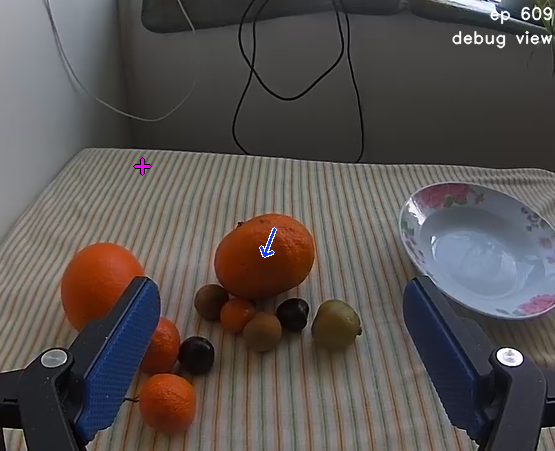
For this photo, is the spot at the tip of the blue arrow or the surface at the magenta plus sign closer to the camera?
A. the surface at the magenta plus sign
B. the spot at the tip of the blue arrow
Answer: B
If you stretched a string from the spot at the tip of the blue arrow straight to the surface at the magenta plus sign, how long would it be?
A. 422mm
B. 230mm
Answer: B
